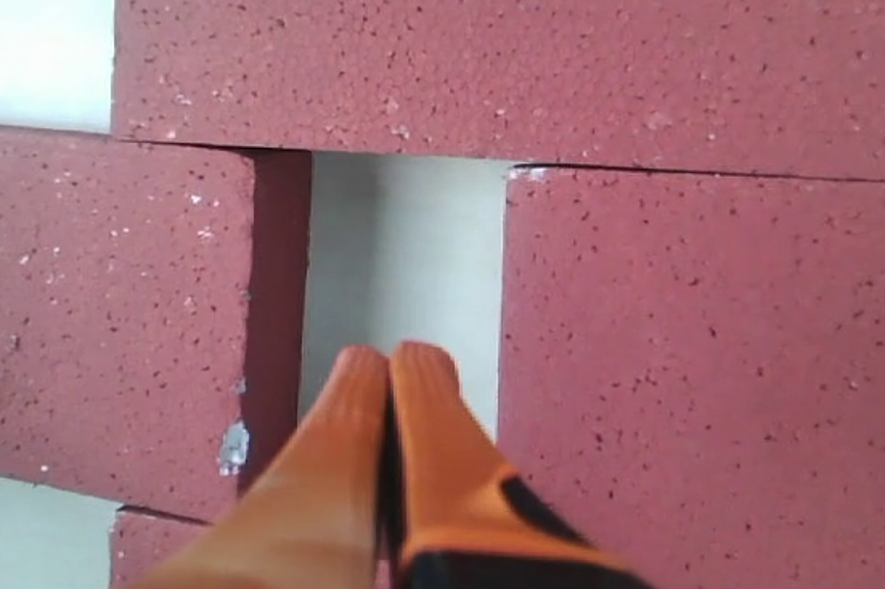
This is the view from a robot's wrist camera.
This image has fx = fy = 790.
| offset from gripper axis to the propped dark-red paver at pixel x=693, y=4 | Right: 0.08 meters and up: 0.05 meters |
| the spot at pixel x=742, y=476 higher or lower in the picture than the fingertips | Lower |
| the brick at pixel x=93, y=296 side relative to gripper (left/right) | Left |
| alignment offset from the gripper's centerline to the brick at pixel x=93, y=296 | Left: 0.10 meters and down: 0.05 meters |
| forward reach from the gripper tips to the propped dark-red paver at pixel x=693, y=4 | 0.11 meters |
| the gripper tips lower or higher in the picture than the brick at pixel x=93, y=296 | Lower |
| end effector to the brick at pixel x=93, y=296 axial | 0.13 meters |
